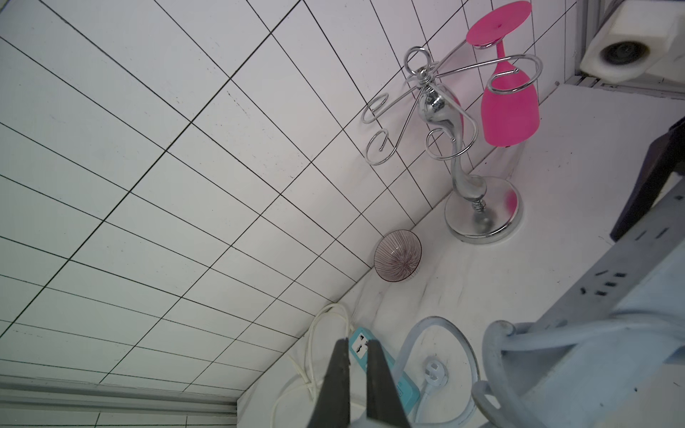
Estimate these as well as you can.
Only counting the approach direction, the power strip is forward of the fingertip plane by 163 mm.
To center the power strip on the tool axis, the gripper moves 86 mm to the right and 323 mm down.
